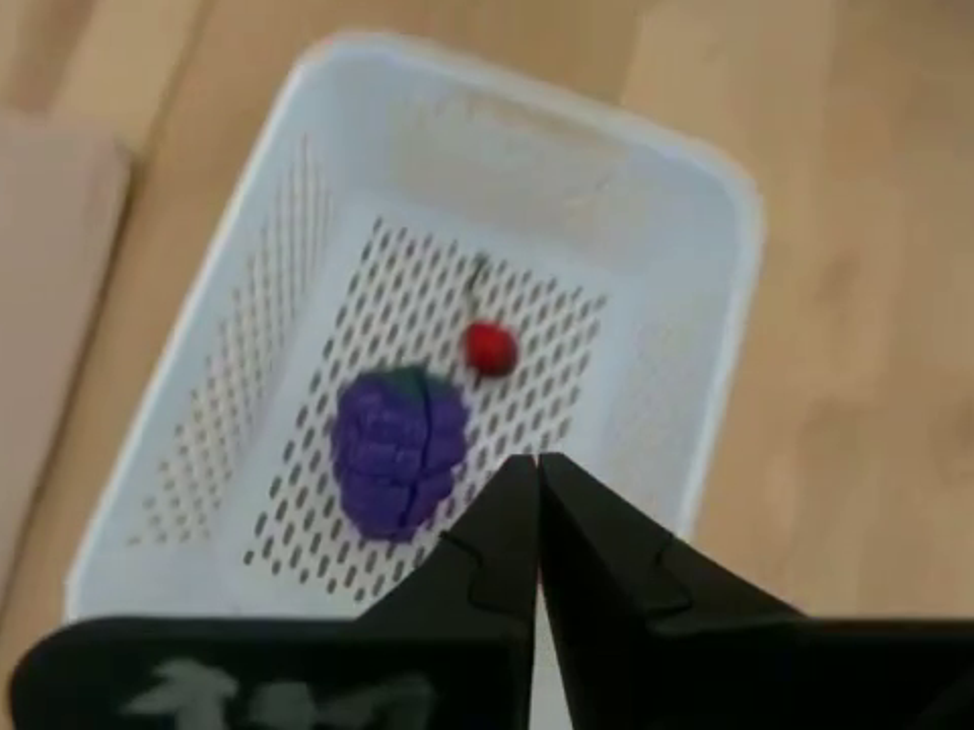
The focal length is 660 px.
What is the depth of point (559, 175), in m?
0.24
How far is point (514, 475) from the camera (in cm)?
9.3
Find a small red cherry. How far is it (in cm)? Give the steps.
Location: (488, 341)
Edges: (491, 323), (491, 376)
Span in the image = 376 - 323 = 53 px
Real span ~ 2.1 cm
Distance from the camera = focal length * real span / span in the image = 660 * 2.1 / 53 = 26.2 cm
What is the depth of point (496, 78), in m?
0.21
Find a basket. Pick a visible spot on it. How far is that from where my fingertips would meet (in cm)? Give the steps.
Where the fingertips would meet: pixel (535, 481), depth ~ 10.9 cm
Basket: pixel (433, 163), depth ~ 25.6 cm
Ahead = object depth - fingertip depth = 25.6 - 10.9 = 14.7 cm
Right of the fingertips ~ -2.6 cm
Down from the fingertips ~ -9.9 cm
Distance = sqrt(ahead**2 + right**2 + down**2) = sqrt(14.7**2 + (-2.6)**2 + (-9.9)**2) = 17.9 cm
